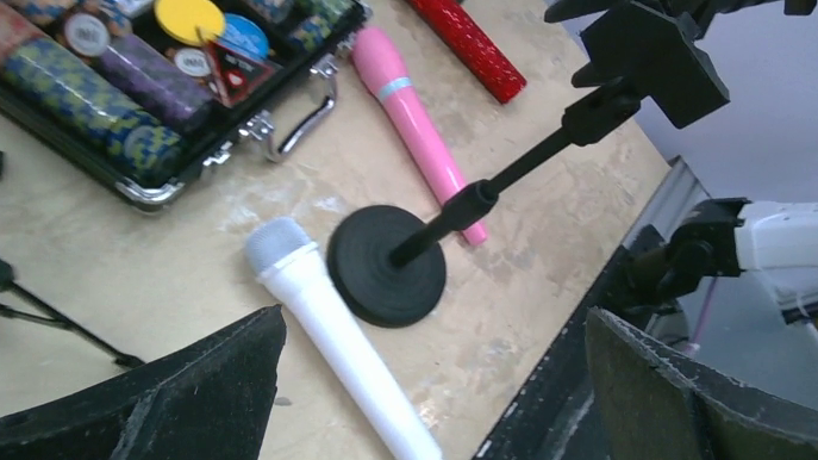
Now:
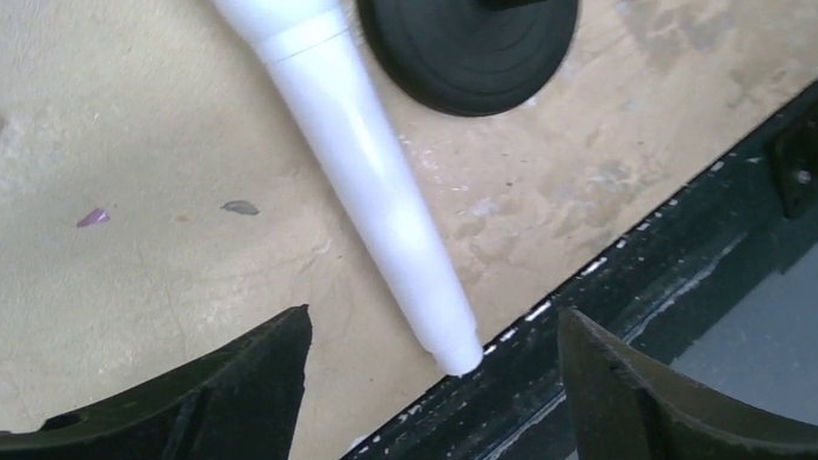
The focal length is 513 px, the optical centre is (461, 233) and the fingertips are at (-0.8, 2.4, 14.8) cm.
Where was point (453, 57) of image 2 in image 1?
[386, 294]
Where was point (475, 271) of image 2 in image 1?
[433, 425]
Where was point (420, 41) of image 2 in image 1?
[367, 289]
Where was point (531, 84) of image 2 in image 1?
[430, 301]
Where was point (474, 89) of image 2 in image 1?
[400, 308]
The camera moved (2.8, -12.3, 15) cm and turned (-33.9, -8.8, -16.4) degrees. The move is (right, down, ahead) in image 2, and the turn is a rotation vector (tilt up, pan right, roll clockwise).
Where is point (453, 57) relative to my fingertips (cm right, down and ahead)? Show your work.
Same point in image 1: (386, 294)
Lens distortion: small
With the camera's turn undone = (386, 294) rotated by (33.9, 8.8, 16.4) degrees = (495, -40)
Disparity in y = -40 − 57 = -97 px
Pixels from centre = -40 − 233 = -273 px
Depth = (focal length × move down − pixels from centre × move ahead) / disparity = (513 × (-12.3) − (-273) × 15) / (-97) = (-6309.9 − (-4095)) / (-97) = -2214.9 / (-97) = 22.8 cm
Right of the camera = (x − centre x) × depth / focal length = (453 − 461) × 22.8 / 513 = -0.4 cm
Down from the camera = (y − centre y) × depth / focal length = (57 − 233) × 22.8 / 513 = -7.8 cm
Offset = (right, down, depth) − fingertips = (-0.4, -7.8, 22.8) − (-0.8, 2.4, 14.8) = (0.4, -10.2, 8.0) cm
Would the fingertips close on that exact spot? no
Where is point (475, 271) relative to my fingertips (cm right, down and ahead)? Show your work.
Same point in image 1: (433, 425)
Lens distortion: small
With the camera's turn undone = (433, 425) rotated by (33.9, 8.8, 16.4) degrees = (505, 111)
Disparity in y = 111 − 271 = -160 px
Pixels from centre = 111 − 233 = -122 px
Depth = (focal length × move down − pixels from centre × move ahead) / disparity = (513 × (-12.3) − (-122) × 15) / (-160) = (-6309.9 − (-1830)) / (-160) = -4479.9 / (-160) = 28.0 cm
Right of the camera = (x − centre x) × depth / focal length = (475 − 461) × 28.0 / 513 = 0.8 cm
Down from the camera = (y − centre y) × depth / focal length = (271 − 233) × 28.0 / 513 = 2.1 cm
Offset = (right, down, depth) − fingertips = (0.8, 2.1, 28.0) − (-0.8, 2.4, 14.8) = (1.6, -0.3, 13.2) cm
Would the fingertips close on that exact spot? no
